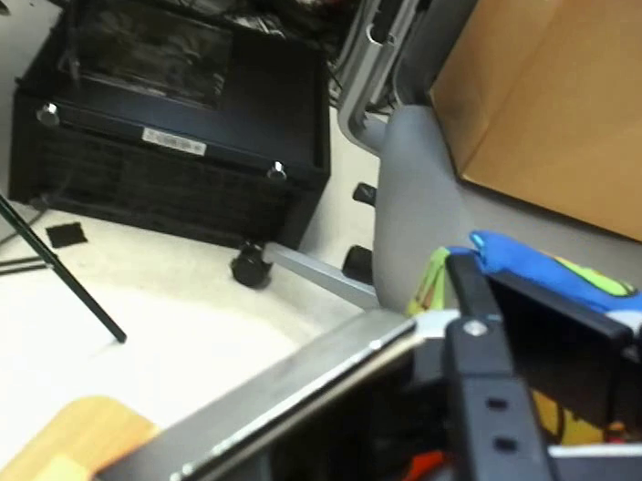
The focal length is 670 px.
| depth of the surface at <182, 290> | 46 inches |
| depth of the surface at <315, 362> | 4 inches |
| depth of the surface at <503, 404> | 4 inches |
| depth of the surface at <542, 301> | 5 inches |
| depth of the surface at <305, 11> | 75 inches |
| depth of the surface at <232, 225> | 47 inches |
